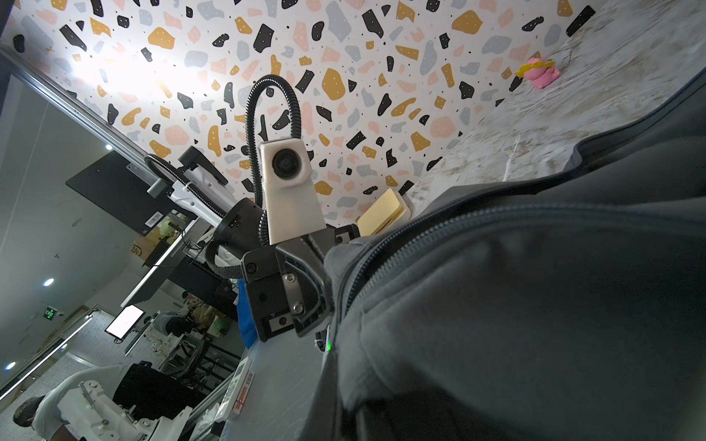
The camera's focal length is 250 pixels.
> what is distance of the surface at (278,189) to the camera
0.192 meters
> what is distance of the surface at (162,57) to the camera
0.597 meters
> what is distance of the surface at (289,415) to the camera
0.427 meters
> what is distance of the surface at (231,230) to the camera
0.252 meters
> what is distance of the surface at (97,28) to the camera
0.575 meters
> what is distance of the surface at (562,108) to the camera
0.387 meters
